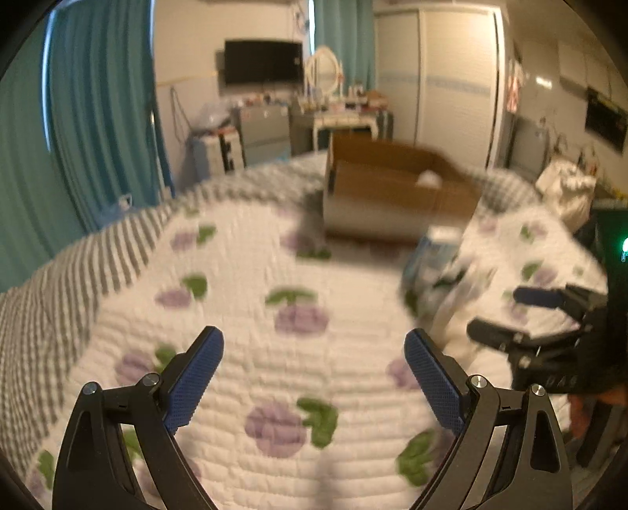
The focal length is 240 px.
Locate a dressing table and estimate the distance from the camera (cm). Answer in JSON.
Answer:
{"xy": [342, 114], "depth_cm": 179.6}

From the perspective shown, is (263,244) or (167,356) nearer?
(167,356)

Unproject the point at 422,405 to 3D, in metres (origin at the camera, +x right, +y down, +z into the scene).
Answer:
(0.092, 0.117, 0.160)

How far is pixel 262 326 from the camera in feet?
0.711

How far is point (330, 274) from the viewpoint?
27.9cm

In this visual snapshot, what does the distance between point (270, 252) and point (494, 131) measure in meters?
2.286

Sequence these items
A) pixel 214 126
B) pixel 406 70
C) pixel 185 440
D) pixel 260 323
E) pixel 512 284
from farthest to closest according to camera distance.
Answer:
pixel 406 70 → pixel 214 126 → pixel 512 284 → pixel 260 323 → pixel 185 440

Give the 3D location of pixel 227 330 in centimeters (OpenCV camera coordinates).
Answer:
(-7.7, 6.1, 20.9)

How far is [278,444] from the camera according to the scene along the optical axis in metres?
0.140

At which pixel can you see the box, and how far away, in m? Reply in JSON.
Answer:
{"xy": [393, 184], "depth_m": 0.266}

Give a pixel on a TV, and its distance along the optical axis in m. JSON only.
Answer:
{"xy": [263, 61], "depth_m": 1.453}

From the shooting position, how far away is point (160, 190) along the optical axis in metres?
1.565

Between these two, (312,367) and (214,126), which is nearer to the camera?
(312,367)

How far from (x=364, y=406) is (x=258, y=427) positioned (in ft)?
0.275

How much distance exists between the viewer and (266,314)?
22.8 centimetres

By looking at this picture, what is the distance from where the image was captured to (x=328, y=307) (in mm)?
240

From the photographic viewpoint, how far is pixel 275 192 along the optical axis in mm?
414

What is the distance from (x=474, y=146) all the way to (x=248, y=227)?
2.300 meters

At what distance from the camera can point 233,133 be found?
1.417 metres

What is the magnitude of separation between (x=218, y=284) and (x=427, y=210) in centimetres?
27.2
